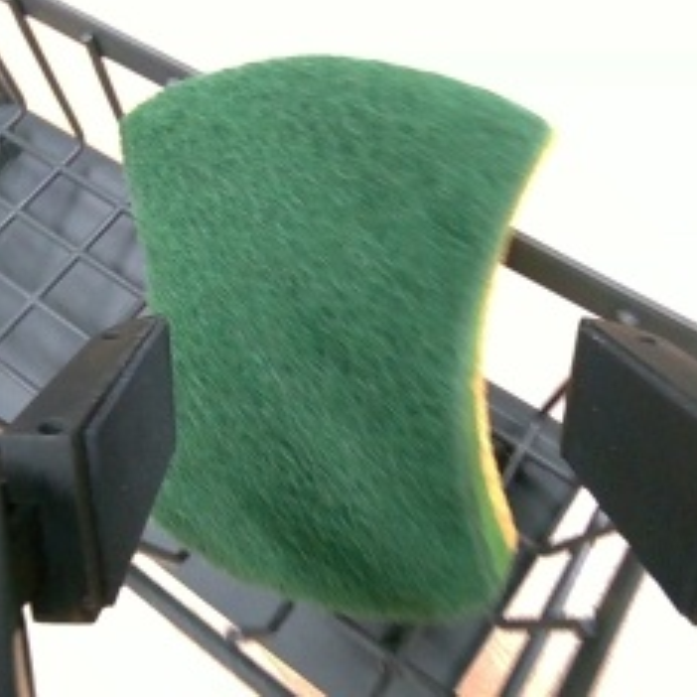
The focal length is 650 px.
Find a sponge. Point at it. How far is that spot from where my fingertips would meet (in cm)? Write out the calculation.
Where the fingertips would meet: pixel (368, 376), depth ~ 11.2 cm
Sponge: pixel (329, 326), depth ~ 11.2 cm
Ahead = object depth - fingertip depth = 11.2 - 11.2 = 0.0 cm
Right of the fingertips ~ -0.7 cm
Down from the fingertips ~ -0.9 cm
Total distance = sqrt(ahead**2 + right**2 + down**2) = sqrt(0.0**2 + (-0.7)**2 + (-0.9)**2) = 1.1 cm
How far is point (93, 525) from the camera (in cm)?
6.7
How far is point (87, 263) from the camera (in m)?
0.20
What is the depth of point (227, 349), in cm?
11.9
